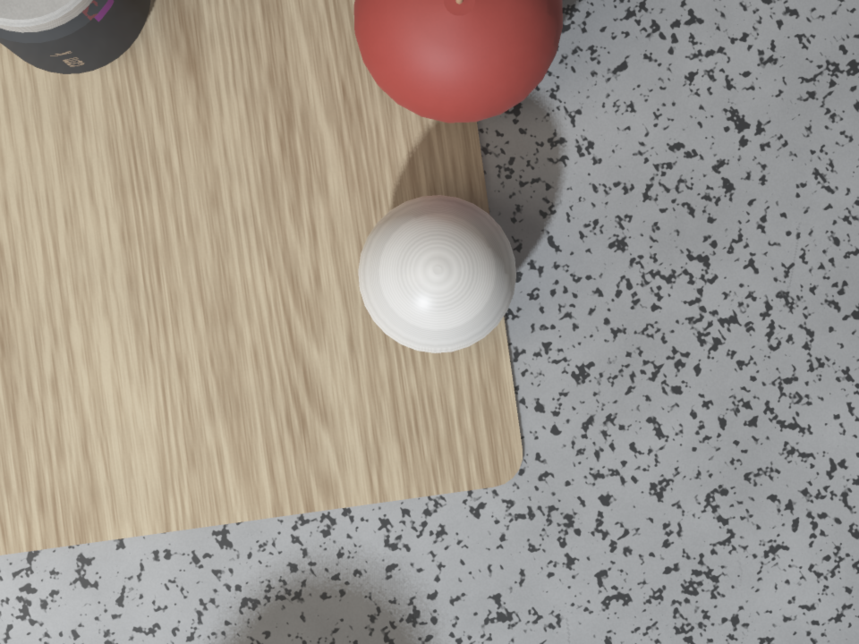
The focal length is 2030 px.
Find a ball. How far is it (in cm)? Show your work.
Pixel: (437, 274)
Edge pixels: (381, 218), (492, 330)
Span in the image = sqrt((492 - 381)**2 + (330 - 218)**2) = 158 px
Real span ~ 5.6 cm
Distance from the camera = focal length * real span / span in the image = 2030 * 5.6 / 158 = 71.9 cm
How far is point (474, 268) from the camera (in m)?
0.70
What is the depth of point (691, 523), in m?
0.76
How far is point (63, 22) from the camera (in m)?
0.67
